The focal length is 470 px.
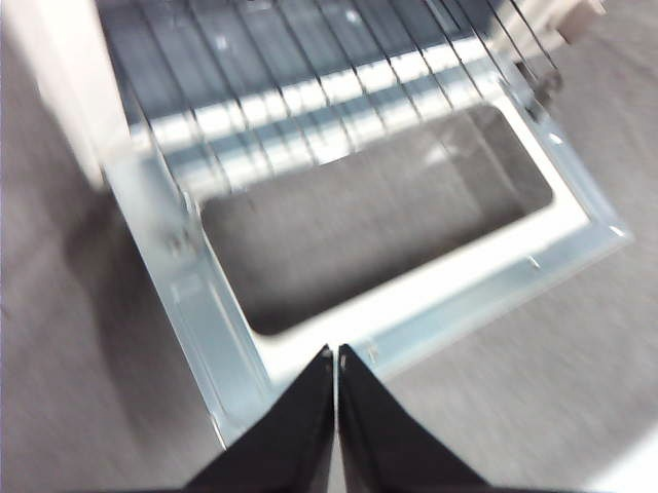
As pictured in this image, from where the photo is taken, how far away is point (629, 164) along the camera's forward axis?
0.405 metres

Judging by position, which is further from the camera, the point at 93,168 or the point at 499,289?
the point at 499,289

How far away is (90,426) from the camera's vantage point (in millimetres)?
237

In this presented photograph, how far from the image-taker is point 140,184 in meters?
0.246

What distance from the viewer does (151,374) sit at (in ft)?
0.831

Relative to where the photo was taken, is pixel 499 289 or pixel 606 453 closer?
pixel 499 289

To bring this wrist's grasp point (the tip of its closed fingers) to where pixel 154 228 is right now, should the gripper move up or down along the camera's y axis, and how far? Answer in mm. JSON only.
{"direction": "up", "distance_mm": 36}

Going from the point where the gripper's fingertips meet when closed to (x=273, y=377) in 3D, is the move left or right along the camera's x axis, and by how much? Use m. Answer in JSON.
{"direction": "left", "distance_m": 0.031}

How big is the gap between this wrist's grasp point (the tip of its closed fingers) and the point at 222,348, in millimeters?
112

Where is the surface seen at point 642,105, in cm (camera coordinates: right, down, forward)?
(28.4, -13.2, 43.6)

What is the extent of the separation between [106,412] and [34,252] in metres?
0.098

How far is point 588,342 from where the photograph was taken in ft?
1.089

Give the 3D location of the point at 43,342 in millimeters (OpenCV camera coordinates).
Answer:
(-153, 50, 245)

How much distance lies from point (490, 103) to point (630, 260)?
0.166 m

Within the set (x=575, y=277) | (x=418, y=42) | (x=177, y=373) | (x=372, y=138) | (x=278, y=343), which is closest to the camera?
(x=278, y=343)

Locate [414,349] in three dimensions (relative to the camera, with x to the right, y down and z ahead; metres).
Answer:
(0.042, 0.055, 0.249)

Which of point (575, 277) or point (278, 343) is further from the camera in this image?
point (575, 277)

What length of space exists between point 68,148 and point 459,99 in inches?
10.26

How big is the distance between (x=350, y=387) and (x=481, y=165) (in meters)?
0.305

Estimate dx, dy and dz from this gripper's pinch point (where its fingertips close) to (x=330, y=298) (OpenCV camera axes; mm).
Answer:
(-4, 6, 161)

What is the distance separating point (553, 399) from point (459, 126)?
0.211m

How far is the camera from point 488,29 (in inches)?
12.80

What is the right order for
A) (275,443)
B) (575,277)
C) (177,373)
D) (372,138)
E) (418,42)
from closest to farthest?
(275,443) < (177,373) < (372,138) < (418,42) < (575,277)

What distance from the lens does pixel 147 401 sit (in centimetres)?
24.8

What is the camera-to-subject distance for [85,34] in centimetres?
16.5

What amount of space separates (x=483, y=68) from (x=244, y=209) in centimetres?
20.8

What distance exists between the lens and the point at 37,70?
0.179 metres
